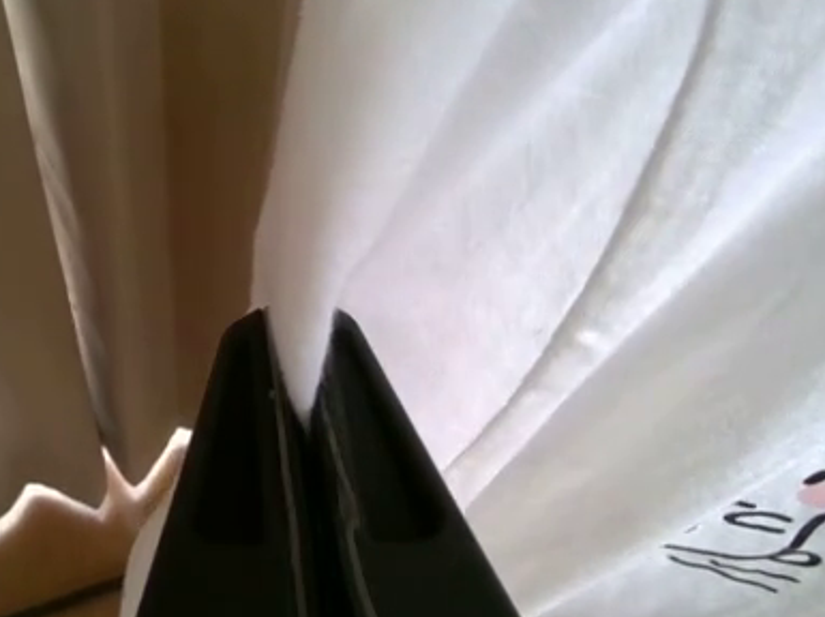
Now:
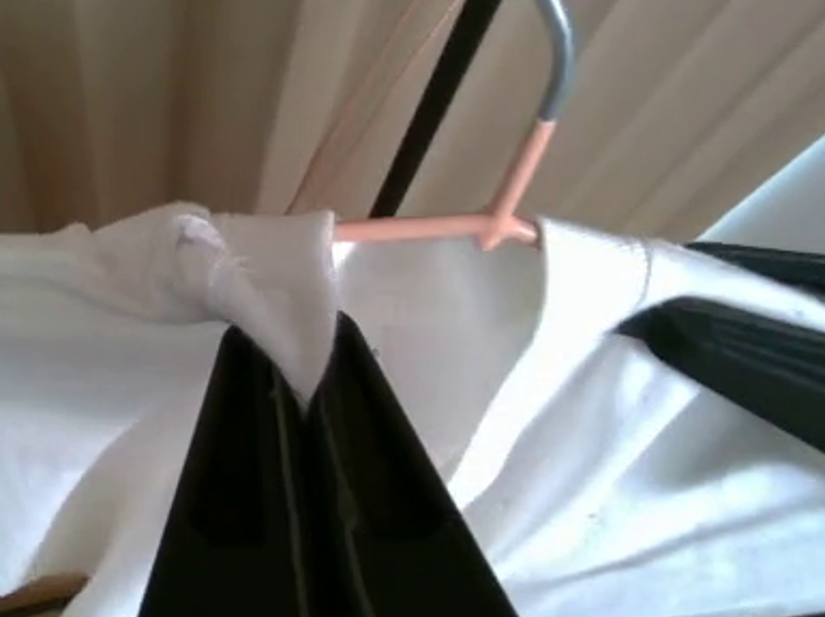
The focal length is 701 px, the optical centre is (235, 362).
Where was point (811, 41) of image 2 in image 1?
out of view
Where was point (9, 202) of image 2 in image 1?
[154, 203]
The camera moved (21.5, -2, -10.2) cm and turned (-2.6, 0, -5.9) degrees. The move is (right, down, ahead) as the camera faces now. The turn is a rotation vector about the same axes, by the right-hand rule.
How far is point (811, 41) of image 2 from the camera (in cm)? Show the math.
In image 1: out of view, so can't triangulate
Depth: about 96.3 cm
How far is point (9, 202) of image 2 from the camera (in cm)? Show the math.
In image 1: (154, 203)
Lens distortion: small
With the camera's turn undone = (154, 203) rotated by (2.6, 0, 5.9) degrees = (172, 162)
Shift in x = 172 - 9 = 163 px
Pixels from centre = 172 - 235 = -63 px
Depth = (focal length * move right - pixels from centre * move ahead) / shift = (701 * 21.5 - (-63) * (-10.2)) / 163 = (15071.5 - 642.6) / 163 = 14428.9 / 163 = 88.5 cm
